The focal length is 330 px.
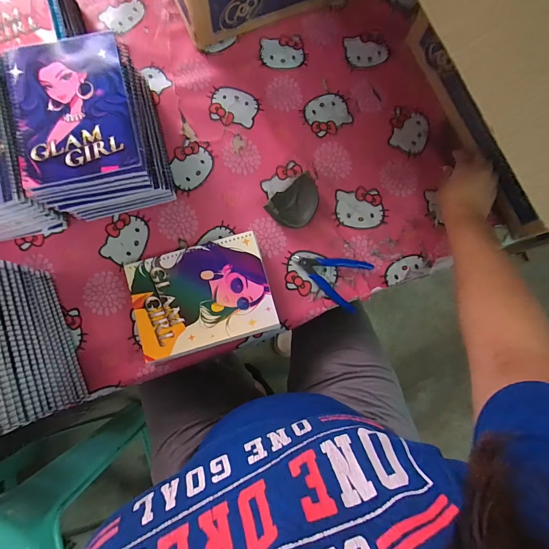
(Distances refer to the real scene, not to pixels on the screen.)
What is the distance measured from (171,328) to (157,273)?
0.085 m

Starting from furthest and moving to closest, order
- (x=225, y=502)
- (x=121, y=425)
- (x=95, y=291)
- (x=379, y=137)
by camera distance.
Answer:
(x=121, y=425)
(x=379, y=137)
(x=95, y=291)
(x=225, y=502)

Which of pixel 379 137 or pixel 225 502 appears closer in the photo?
pixel 225 502

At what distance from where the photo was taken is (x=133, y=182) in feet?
1.451

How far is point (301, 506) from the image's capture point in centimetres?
21.9

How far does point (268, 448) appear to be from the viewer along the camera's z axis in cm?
27.6

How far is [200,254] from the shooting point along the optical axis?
1.614ft

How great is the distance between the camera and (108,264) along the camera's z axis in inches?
20.19

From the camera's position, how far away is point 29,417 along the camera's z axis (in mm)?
364

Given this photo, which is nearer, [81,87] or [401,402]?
[81,87]

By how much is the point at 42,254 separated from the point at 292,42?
0.550 m

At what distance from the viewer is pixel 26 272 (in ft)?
1.465

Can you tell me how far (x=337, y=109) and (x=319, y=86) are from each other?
0.054 meters

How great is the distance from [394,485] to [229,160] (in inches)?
19.31

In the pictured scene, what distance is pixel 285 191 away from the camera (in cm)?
52.5

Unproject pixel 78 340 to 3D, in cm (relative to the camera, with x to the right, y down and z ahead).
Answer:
(-29.6, 9.9, 49.1)

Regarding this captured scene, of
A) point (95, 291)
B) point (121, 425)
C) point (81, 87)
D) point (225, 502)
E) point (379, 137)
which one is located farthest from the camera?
point (121, 425)

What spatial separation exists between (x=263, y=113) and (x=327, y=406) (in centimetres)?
47.9

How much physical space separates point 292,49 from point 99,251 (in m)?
0.477

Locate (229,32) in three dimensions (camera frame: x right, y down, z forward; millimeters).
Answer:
(-77, -413, 555)

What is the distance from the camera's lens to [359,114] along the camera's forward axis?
0.560 meters

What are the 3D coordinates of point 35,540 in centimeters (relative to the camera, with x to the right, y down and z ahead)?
(-42.9, 47.9, 58.5)

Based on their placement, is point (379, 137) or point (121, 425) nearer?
point (379, 137)
